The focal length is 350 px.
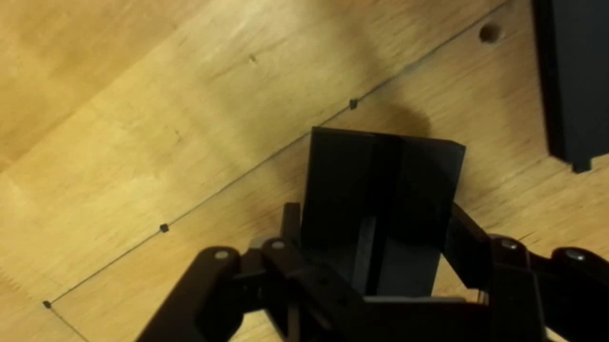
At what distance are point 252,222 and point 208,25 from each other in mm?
106

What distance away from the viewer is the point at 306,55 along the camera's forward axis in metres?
0.168

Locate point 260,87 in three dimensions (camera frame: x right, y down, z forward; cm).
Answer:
(-2.3, -4.3, 17.4)

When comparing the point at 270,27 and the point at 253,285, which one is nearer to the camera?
the point at 253,285

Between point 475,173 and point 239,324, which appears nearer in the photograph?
point 239,324

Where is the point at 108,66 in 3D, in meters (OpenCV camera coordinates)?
(-0.098, -0.053, 0.174)

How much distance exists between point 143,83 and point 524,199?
0.684 ft

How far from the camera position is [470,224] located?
13.9 cm

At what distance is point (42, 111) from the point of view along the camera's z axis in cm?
18.3

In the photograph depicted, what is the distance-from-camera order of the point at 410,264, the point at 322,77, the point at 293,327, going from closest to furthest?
the point at 293,327 → the point at 410,264 → the point at 322,77

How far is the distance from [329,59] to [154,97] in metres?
0.091

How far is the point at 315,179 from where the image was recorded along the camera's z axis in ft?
0.468

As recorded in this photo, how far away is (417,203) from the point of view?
144 millimetres

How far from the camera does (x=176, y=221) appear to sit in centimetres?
20.2

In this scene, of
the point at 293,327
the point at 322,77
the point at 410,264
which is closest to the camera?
the point at 293,327

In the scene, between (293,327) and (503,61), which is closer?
(293,327)

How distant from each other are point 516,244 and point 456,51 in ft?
0.306

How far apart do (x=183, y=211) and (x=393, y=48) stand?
0.142 m

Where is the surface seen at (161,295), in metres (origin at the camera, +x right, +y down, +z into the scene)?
(-0.091, 0.078, 0.220)

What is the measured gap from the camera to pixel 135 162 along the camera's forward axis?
19.1cm

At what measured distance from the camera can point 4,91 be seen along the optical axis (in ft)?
0.591

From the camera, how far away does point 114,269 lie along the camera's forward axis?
215 millimetres

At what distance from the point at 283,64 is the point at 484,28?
9.5 centimetres
